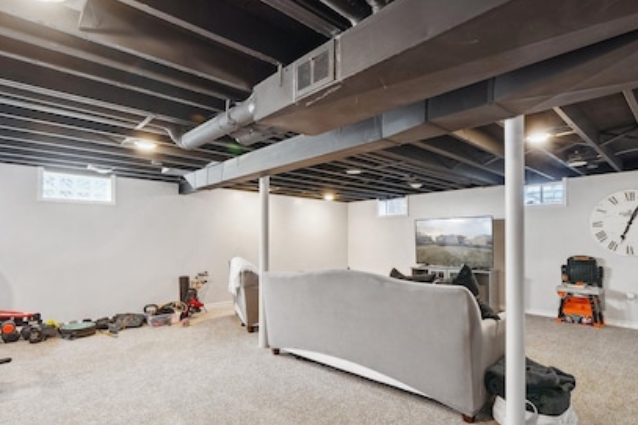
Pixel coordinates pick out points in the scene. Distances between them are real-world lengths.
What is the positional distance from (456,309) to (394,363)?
758mm

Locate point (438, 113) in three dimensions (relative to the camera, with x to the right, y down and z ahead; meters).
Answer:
(0.78, -0.62, 2.29)

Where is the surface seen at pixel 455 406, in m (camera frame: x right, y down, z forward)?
(0.98, 1.39, 2.36)

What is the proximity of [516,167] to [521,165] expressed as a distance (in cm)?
3

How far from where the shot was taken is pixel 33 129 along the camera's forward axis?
361 cm

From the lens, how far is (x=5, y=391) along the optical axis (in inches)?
123

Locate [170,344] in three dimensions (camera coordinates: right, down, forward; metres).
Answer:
(-1.80, 1.65, 4.42)

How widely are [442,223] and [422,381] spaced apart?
14.8ft

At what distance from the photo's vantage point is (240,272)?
5049 mm

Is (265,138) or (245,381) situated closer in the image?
(245,381)

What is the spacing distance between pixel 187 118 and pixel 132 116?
49 cm

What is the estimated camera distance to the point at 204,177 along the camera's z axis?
5234 mm

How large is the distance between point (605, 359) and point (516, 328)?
7.54 ft

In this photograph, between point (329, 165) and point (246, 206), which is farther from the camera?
point (246, 206)

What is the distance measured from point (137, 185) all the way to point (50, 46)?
438 cm

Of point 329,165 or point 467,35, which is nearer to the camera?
point 467,35

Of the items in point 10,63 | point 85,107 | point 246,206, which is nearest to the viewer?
point 10,63

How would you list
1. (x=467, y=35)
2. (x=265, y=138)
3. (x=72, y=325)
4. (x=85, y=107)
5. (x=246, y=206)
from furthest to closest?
(x=246, y=206), (x=72, y=325), (x=265, y=138), (x=85, y=107), (x=467, y=35)

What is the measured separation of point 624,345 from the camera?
3736mm

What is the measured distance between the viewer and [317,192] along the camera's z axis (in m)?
7.46

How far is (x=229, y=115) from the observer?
2.73m

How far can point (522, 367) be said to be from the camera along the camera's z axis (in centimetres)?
204

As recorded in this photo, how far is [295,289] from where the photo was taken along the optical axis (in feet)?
11.9
